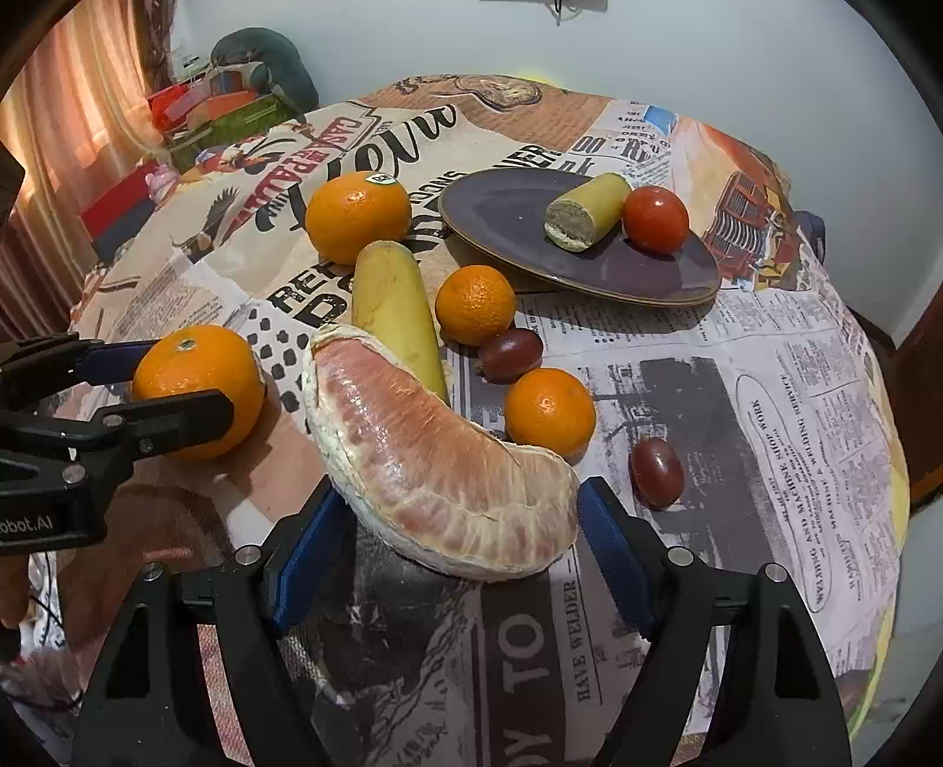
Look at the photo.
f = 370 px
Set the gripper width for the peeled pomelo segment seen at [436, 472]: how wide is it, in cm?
4.1
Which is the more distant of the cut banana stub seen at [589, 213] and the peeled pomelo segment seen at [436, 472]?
cut banana stub
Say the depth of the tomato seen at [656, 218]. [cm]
19.4
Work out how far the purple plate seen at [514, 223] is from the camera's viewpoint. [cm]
22.4
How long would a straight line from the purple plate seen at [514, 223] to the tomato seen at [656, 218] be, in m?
0.097
